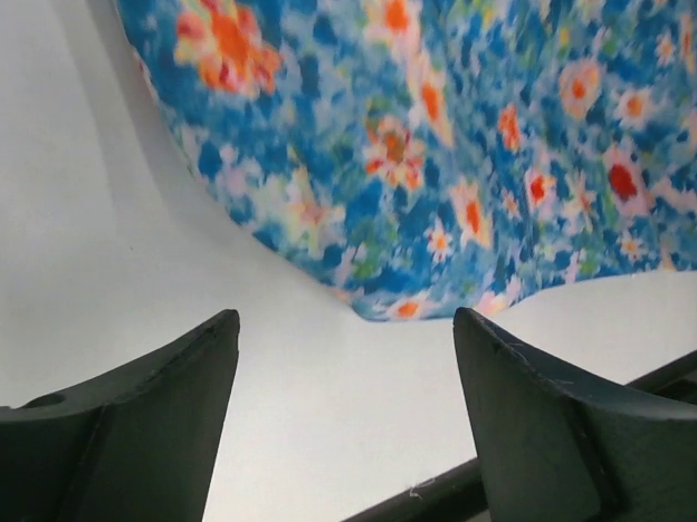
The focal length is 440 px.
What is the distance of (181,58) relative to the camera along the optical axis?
0.507 feet

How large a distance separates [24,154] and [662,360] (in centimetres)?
46.2

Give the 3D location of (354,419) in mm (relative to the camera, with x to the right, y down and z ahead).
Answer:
(3, 89, 242)

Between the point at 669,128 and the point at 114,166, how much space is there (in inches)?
13.73

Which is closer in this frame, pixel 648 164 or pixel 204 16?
pixel 204 16

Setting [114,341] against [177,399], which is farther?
[114,341]

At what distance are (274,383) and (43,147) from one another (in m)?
0.141

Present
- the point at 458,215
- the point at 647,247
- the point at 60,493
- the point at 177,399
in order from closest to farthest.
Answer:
the point at 60,493 < the point at 177,399 < the point at 458,215 < the point at 647,247

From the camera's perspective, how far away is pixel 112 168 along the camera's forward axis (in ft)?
0.568

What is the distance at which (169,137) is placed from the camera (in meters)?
0.180

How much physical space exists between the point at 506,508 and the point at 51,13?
0.216m

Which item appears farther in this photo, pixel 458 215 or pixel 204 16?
pixel 458 215

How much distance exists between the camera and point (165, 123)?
163 mm

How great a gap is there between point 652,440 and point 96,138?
0.192m

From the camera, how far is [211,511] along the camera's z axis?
0.213m

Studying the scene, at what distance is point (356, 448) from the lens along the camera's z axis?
0.804 feet

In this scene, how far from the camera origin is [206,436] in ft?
0.387

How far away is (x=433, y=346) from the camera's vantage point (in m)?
0.258

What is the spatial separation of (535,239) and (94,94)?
241mm

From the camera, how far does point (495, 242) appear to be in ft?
0.749

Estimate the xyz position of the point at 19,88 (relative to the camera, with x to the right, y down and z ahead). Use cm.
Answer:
(-11.9, -6.2, 15.7)

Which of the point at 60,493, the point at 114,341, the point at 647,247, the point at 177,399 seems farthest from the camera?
the point at 647,247

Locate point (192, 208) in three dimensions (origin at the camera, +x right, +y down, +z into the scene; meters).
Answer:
(-0.067, -0.023, 0.188)
